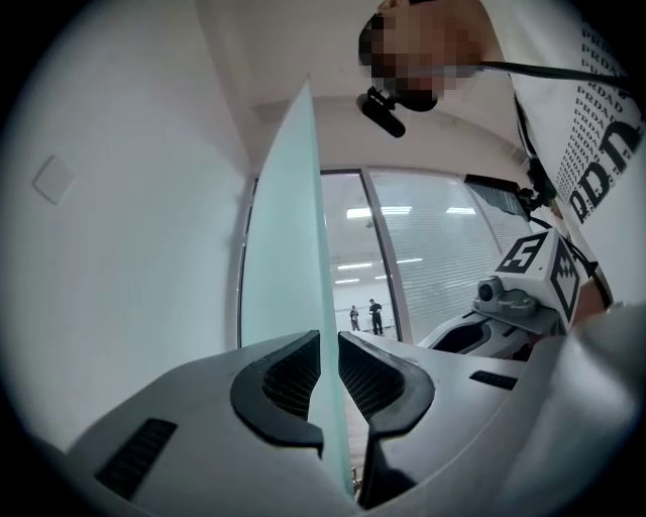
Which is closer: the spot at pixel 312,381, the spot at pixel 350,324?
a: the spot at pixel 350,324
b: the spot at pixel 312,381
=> b
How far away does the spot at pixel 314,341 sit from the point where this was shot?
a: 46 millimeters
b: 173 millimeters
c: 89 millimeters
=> c
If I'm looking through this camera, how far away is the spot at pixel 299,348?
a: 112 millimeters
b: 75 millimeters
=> b
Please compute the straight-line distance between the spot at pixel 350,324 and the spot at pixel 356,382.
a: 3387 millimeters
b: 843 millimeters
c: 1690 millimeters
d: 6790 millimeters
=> b
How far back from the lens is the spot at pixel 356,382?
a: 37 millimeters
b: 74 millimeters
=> b
